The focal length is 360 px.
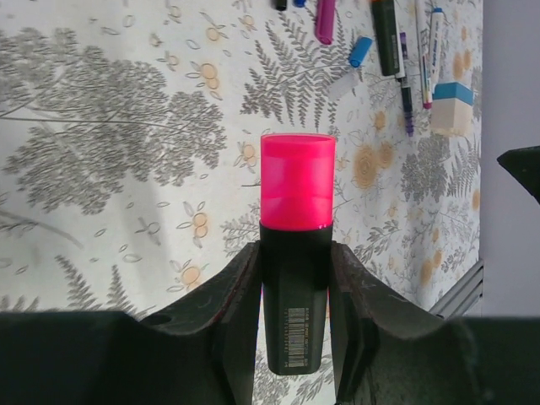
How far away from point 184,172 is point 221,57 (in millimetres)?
81

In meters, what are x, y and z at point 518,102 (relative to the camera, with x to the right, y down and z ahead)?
(0.421, -0.170, 0.574)

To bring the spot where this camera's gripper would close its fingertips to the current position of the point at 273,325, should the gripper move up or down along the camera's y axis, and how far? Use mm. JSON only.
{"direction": "down", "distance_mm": 29}

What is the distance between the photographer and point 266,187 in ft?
0.420

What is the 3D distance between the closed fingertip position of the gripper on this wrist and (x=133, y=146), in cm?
12.0

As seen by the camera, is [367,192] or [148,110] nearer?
[148,110]

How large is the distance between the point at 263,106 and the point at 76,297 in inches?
6.75

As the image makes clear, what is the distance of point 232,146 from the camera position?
0.257m

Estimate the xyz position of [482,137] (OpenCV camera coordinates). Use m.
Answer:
(0.386, -0.119, 0.623)

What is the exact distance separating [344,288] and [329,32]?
0.267 m

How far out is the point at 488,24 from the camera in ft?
1.898

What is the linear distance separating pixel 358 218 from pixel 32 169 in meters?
0.278

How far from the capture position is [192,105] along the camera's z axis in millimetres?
234

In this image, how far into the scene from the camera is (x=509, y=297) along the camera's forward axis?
25.68 inches

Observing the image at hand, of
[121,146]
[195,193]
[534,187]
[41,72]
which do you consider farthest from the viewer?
[534,187]

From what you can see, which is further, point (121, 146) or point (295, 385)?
point (295, 385)

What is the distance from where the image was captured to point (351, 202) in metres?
0.357

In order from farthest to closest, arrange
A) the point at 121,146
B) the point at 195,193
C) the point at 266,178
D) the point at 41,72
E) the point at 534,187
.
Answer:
the point at 534,187
the point at 195,193
the point at 121,146
the point at 41,72
the point at 266,178

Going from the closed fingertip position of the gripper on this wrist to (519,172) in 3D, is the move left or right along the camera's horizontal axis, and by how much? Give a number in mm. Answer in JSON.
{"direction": "right", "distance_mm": 205}

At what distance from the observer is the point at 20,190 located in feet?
0.588

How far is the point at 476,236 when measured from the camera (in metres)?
0.630

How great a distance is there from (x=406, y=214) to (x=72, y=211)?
365 millimetres

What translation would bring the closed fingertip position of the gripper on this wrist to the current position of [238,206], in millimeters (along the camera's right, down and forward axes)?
(-34, -17, 115)

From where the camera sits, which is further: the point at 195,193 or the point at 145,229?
the point at 195,193

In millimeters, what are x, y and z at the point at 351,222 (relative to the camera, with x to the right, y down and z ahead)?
(83, 20, 360)

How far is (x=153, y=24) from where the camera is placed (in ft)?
0.700

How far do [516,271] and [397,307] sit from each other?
0.716m
